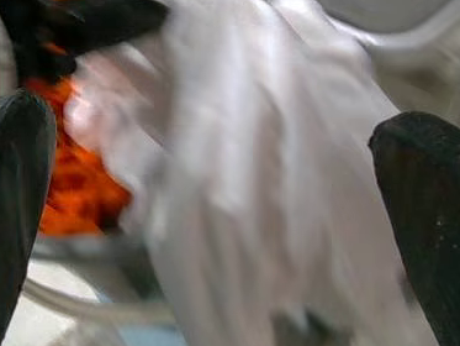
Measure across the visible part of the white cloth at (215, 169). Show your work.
Actual size ~ 20.6 cm
Edges: (123, 219), (375, 85)
Apparent size = sqrt((375 - 123)**2 + (219 - 85)**2) = 285 px
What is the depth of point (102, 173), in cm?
39.5
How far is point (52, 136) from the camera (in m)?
0.105
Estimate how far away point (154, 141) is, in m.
0.352
